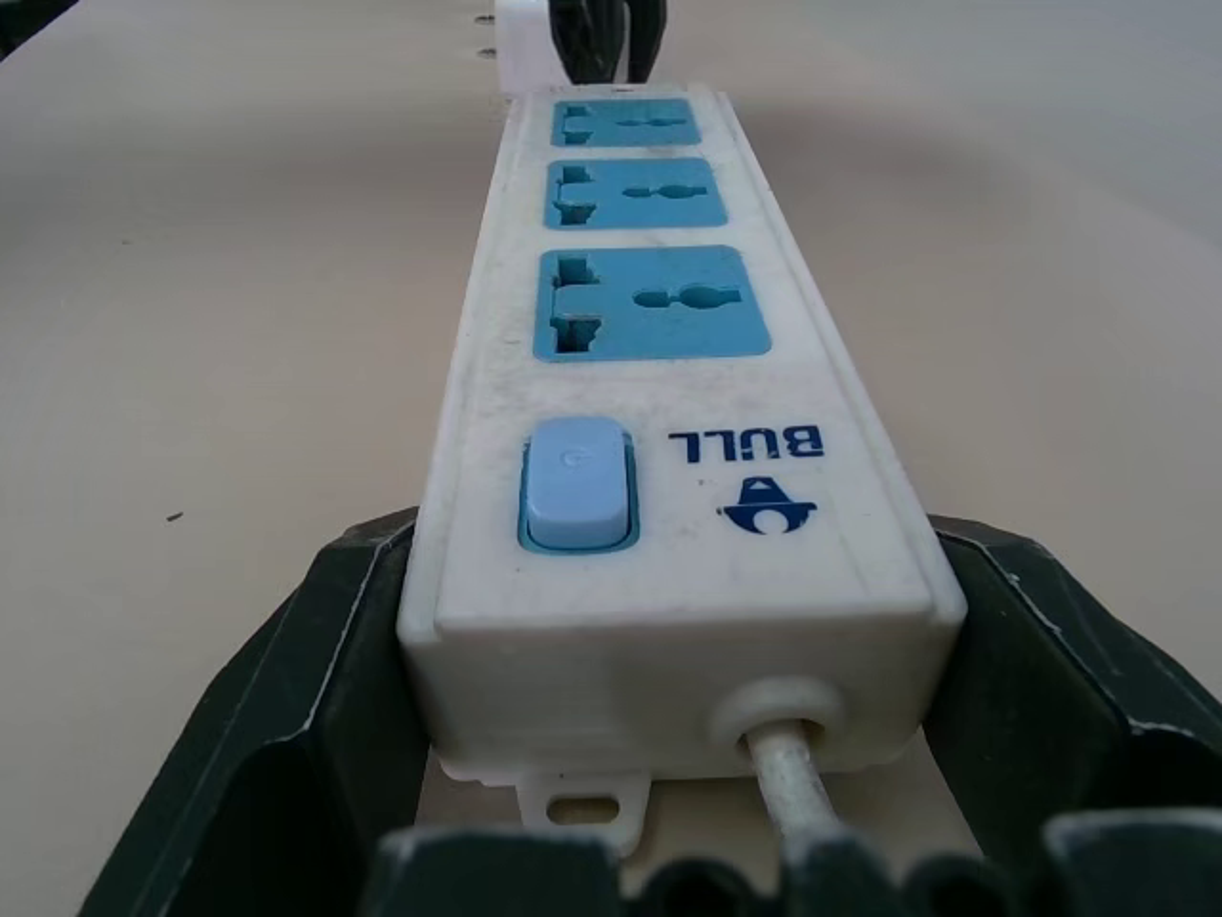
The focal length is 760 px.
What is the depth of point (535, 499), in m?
0.075
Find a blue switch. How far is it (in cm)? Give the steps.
Pixel: (573, 482)
Edges: (522, 485), (634, 485)
Apparent size = 634 - 522 = 112 px
True size: about 1.2 cm
Distance from the camera = focal length * true size / apparent size = 760 * 1.2 / 112 = 8.1 cm
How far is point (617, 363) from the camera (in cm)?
9.7
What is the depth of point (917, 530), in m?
0.075
